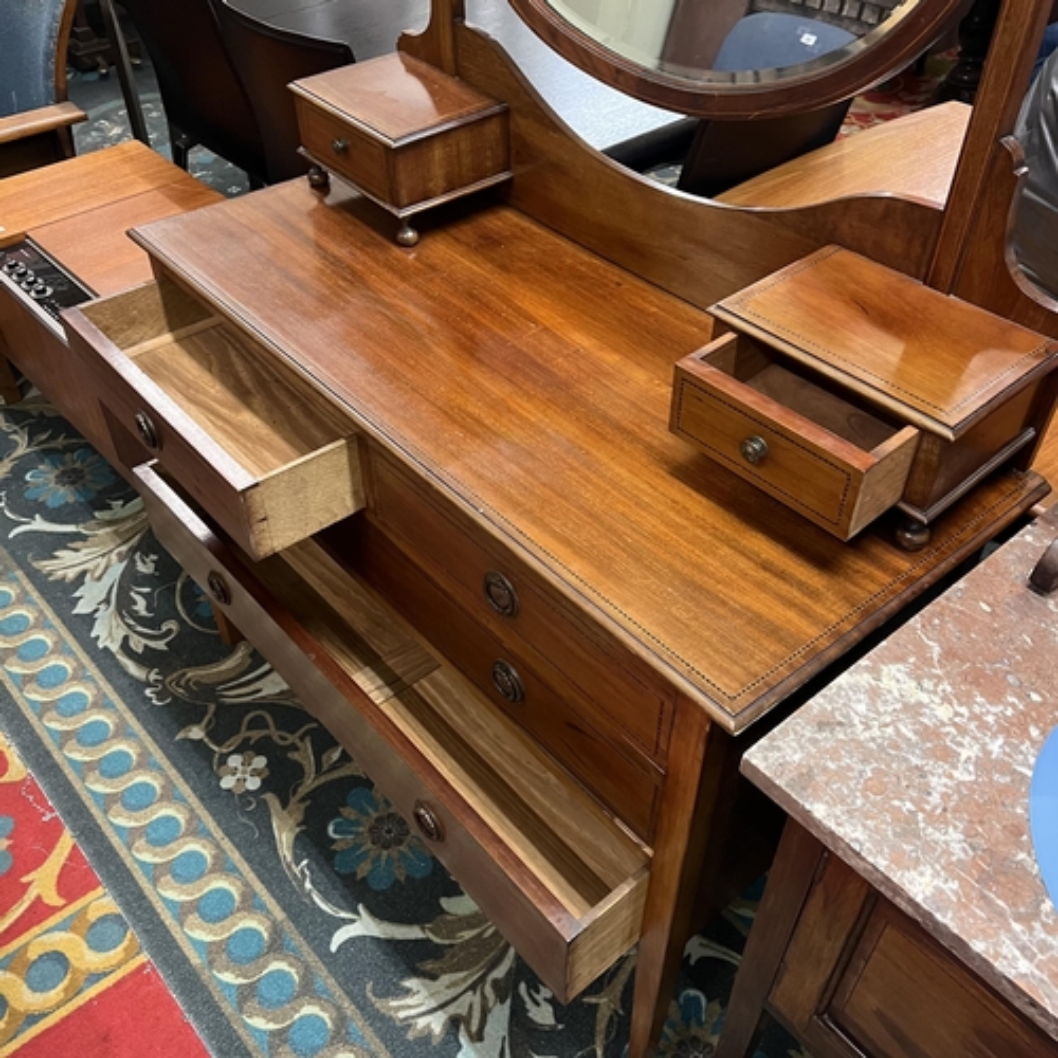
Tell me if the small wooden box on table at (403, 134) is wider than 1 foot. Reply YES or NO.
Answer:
NO
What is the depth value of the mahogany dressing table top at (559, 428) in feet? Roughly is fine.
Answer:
Depth: 6 feet.
